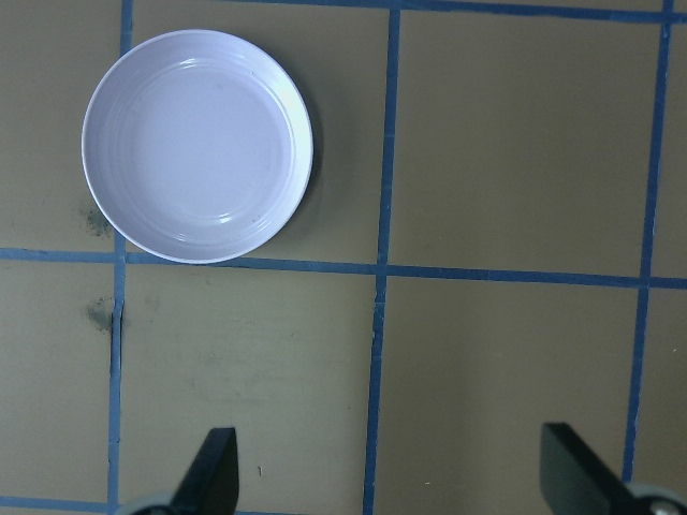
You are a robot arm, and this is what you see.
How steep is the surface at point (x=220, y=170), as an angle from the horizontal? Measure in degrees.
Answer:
0
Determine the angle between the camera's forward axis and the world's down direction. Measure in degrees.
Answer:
3
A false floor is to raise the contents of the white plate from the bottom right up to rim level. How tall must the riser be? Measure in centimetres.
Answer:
2.2
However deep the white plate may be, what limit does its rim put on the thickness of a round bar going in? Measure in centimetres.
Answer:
18.9
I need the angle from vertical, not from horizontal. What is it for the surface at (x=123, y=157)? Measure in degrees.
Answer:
69
